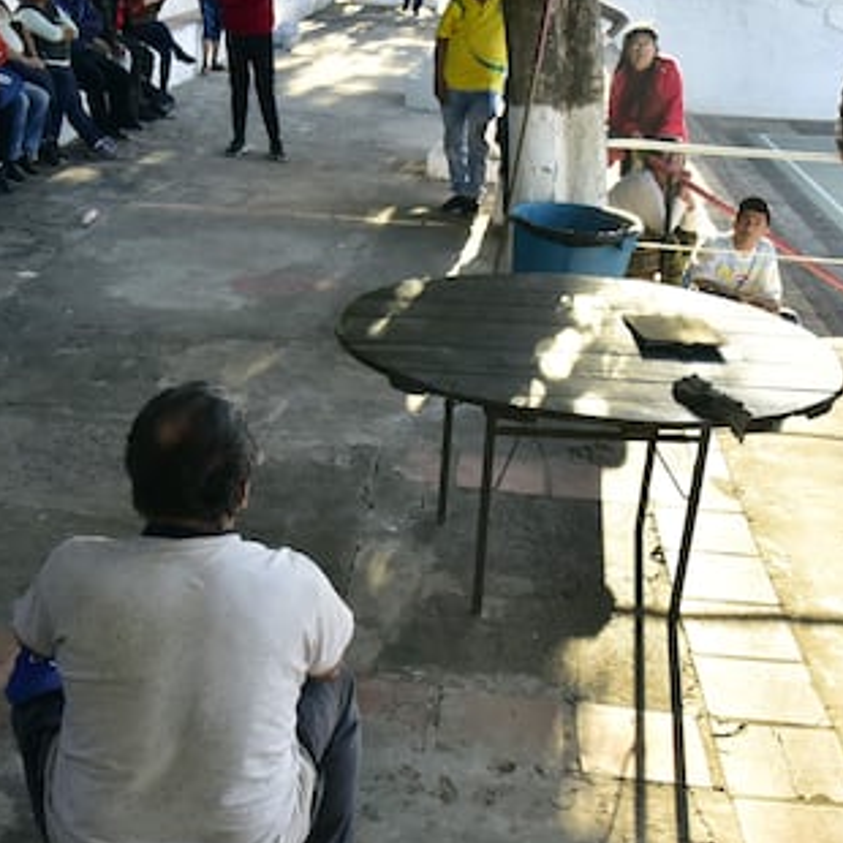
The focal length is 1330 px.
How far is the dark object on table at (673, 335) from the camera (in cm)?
372.8
